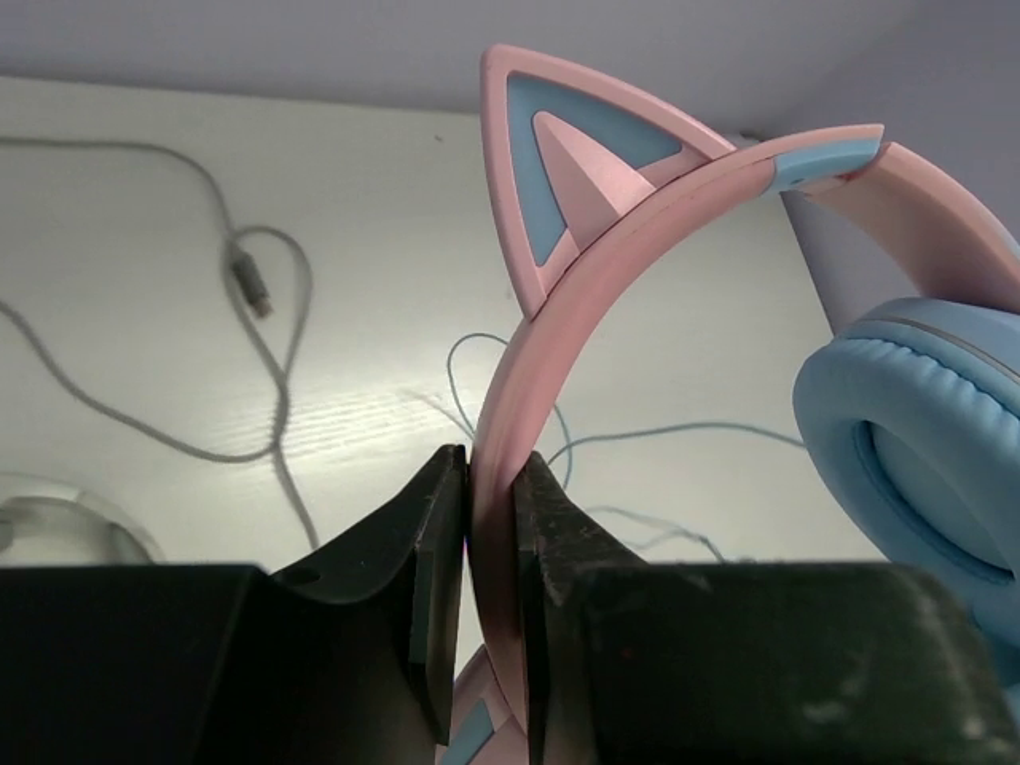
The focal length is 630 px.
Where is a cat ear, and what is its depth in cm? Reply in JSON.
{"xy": [579, 142], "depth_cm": 12.0}
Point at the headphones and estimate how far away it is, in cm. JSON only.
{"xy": [603, 174], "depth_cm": 12.1}
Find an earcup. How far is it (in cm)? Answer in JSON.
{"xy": [909, 402], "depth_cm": 12.4}
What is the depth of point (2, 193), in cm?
40.3
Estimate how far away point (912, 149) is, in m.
0.686
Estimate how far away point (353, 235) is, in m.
0.512
